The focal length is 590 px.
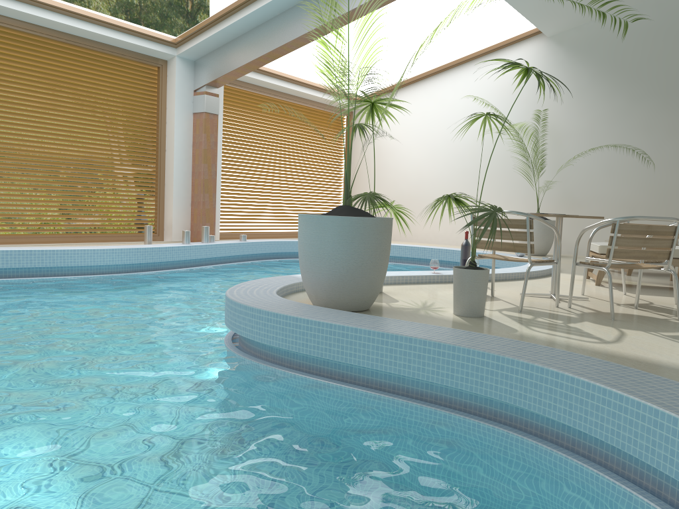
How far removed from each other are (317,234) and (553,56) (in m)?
9.29

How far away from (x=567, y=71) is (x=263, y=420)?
34.6 feet

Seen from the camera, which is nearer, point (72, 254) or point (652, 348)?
point (652, 348)

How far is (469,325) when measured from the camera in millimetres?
3692

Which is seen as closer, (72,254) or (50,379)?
(50,379)

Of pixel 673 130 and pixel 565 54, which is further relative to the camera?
pixel 565 54

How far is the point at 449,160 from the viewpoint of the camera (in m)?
12.6

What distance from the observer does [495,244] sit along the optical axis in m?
4.55

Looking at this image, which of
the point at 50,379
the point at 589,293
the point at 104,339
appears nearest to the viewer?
the point at 50,379

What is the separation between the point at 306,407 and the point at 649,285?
5.04 m

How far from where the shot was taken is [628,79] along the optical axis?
10485 mm

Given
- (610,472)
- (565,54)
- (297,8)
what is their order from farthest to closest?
(565,54), (297,8), (610,472)

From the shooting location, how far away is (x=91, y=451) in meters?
2.22

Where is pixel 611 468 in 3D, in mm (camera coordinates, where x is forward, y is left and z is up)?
(2261, -1047, -825)

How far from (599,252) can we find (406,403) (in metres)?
4.11

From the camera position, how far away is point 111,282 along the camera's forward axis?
21.9ft

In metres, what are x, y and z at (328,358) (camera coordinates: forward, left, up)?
(3.19, 0.06, -0.56)

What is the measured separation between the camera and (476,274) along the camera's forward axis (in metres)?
3.92

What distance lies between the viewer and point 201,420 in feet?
8.46

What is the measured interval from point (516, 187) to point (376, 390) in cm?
953

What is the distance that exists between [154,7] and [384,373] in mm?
19538

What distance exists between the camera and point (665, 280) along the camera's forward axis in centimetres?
705

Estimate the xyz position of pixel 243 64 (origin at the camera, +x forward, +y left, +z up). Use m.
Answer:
(9.23, 1.50, 2.98)
